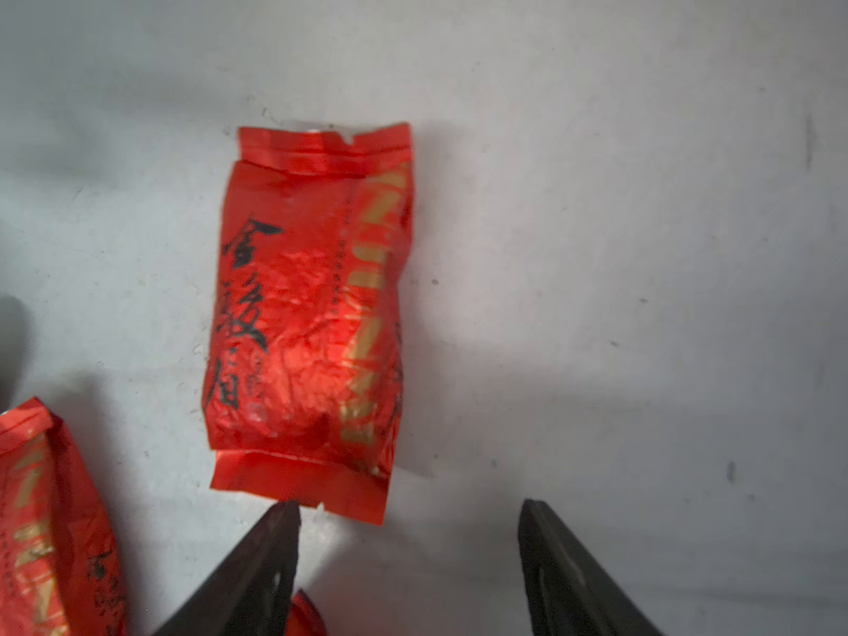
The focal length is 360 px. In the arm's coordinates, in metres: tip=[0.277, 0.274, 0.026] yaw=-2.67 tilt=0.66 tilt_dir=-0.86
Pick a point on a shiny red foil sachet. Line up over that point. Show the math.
Shiny red foil sachet: at (308, 315)
Where the gripper would land: (417, 508)
Error right in the image ~ -0.021 m
Error up in the image ~ 0.049 m
Image right, in the arm's axes = (cos(yaw), sin(yaw)) = (cos(-2.67), sin(-2.67)) = (-0.891, -0.454)
Image up, in the arm's axes = (-sin(yaw), cos(yaw)) = (0.454, -0.891)
Move = error right * image right + error up * image up = -0.021 * (-0.891, -0.454) + 0.049 * (0.454, -0.891) = (0.041, -0.034) m
Goal = tip + move = (0.277, 0.274) + (0.041, -0.034) = (0.318, 0.240) m
Distance to move = sqrt(0.041**2 + (-0.034)**2) = 0.053 m
Lined up already (within 0.02 m)? 0.053 >= 0.02, so no
